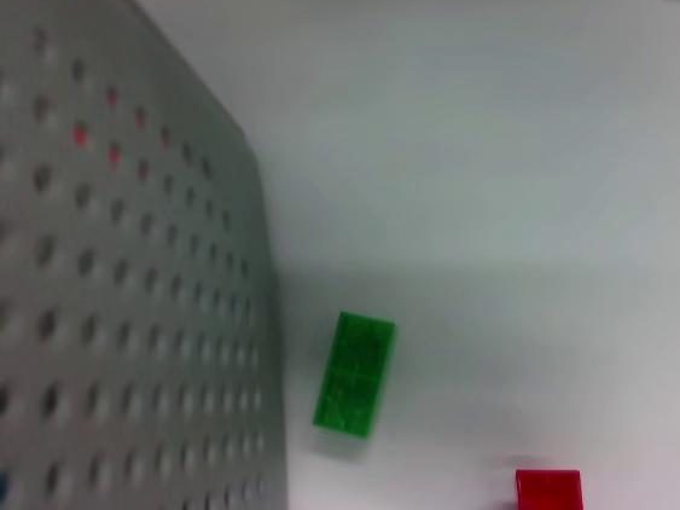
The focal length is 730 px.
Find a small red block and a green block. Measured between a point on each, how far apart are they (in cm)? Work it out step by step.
Small red block: pixel (544, 488), depth ≈ 18.6 cm
Green block: pixel (360, 352), depth ≈ 20.1 cm
Gap across the image ≈ 5.6 cm
Depth gap = 20.1 − 18.6 = 1.5 cm
Total distance = √(gap across the image² + depth gap²) = √(5.6² + 1.5²) = 5.8 cm
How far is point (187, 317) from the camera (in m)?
0.142
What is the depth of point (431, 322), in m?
0.208
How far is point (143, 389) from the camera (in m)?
0.121
